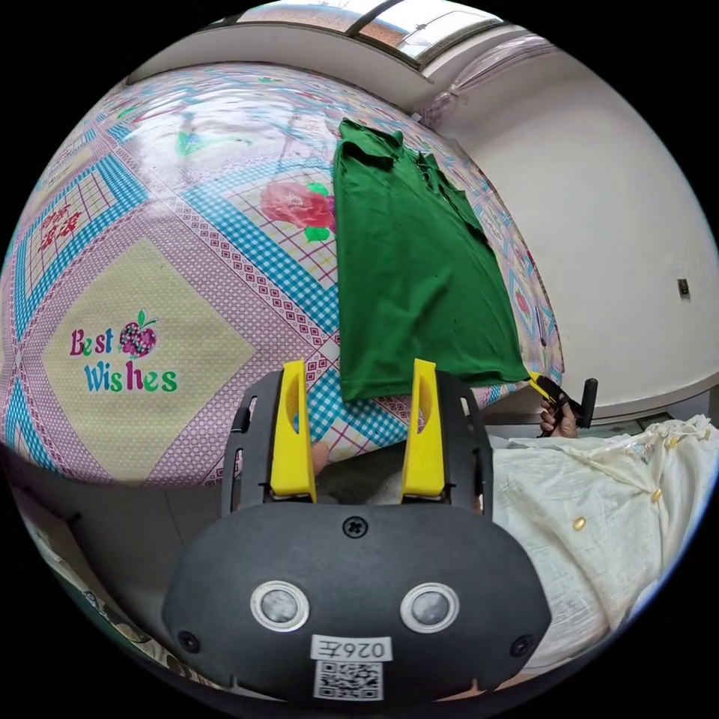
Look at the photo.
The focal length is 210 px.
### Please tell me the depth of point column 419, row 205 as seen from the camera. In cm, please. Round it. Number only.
44

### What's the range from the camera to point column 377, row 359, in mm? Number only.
282

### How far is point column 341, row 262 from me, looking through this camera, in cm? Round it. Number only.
28

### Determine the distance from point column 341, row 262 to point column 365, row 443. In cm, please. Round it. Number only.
25

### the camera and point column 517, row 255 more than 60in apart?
no

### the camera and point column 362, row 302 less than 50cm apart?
yes

